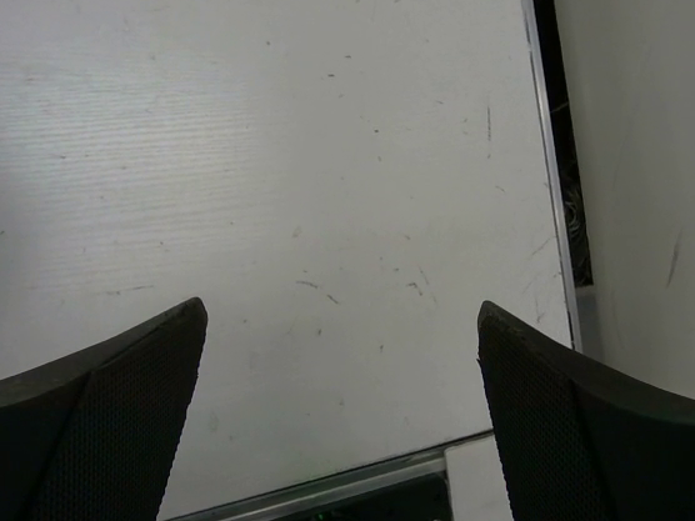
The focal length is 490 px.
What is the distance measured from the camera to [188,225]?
33.9cm

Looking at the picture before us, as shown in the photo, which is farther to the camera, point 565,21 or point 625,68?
point 565,21

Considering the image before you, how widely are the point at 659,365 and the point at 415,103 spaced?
1.081ft

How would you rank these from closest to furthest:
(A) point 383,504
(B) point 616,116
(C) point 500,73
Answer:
(A) point 383,504 < (C) point 500,73 < (B) point 616,116

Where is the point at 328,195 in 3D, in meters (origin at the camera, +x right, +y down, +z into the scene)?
(-0.014, -0.049, 0.370)

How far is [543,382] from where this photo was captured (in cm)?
9.3

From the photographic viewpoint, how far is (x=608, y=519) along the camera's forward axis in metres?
0.070

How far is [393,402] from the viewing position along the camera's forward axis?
0.378m

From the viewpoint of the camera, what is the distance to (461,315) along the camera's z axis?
0.400 metres

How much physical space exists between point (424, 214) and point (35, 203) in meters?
0.272

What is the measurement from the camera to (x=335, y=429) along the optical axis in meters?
0.364

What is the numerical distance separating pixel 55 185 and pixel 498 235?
0.332 m

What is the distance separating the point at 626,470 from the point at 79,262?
33.1 cm

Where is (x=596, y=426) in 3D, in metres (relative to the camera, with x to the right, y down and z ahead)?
(0.037, 0.025, 0.071)

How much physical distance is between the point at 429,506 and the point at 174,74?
372mm

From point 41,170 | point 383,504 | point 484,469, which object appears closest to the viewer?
point 41,170

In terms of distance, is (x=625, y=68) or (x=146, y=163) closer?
(x=146, y=163)

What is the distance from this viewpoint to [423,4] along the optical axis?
1.324ft

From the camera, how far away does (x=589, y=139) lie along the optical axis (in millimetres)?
491

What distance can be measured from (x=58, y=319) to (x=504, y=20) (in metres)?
0.426

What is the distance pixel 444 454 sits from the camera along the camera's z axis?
387 millimetres

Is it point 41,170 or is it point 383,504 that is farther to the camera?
point 383,504

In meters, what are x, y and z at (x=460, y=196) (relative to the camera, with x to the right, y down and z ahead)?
(0.094, -0.053, 0.405)
